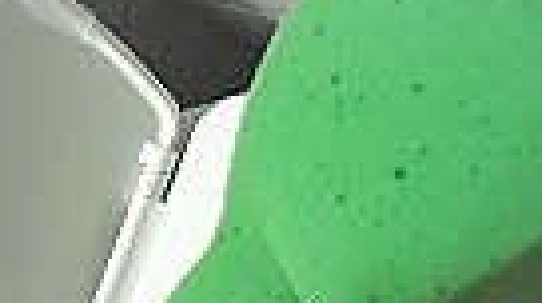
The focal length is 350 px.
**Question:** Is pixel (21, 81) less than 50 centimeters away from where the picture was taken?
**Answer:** yep

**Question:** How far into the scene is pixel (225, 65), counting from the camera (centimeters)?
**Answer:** 64.0 centimeters

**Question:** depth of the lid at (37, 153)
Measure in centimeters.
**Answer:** 24.8 centimeters

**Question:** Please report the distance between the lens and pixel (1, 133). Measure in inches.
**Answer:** 9.3 inches

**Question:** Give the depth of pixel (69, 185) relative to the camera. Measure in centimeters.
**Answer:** 26.1 centimeters

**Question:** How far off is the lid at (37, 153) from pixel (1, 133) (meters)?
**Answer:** 0.024 meters

